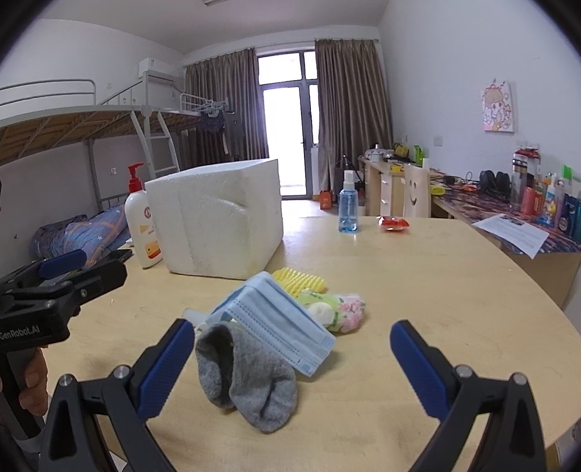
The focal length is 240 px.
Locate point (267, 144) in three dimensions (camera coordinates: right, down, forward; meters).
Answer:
(-0.380, -1.506, 3.660)

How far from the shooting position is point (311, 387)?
0.170 m

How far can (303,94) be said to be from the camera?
3.363 m

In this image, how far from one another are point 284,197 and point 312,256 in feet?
12.002

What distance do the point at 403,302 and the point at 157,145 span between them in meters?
3.780

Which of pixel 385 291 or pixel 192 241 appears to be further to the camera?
pixel 192 241

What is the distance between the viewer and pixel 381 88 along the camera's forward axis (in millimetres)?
2945

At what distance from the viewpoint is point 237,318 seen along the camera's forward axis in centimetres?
15.7

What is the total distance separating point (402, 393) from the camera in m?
0.148

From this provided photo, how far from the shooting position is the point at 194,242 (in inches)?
13.08

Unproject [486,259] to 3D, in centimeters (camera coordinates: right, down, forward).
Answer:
(37.3, 3.6, 33.5)

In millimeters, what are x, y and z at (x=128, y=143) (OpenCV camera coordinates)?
(-2141, -1272, 2416)

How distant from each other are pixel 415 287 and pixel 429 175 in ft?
2.253

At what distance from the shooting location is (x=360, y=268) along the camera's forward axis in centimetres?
35.1

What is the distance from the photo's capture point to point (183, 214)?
12.48 inches

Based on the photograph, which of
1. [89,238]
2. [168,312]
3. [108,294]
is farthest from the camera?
[89,238]

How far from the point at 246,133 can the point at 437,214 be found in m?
3.406

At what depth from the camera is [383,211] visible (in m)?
1.873

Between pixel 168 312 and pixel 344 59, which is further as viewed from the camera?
pixel 344 59

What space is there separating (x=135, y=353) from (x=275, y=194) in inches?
13.08

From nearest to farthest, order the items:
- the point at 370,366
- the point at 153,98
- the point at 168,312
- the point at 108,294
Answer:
the point at 370,366 → the point at 168,312 → the point at 108,294 → the point at 153,98

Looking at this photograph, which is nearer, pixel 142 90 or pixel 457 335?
pixel 457 335

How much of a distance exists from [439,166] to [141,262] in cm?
220.1
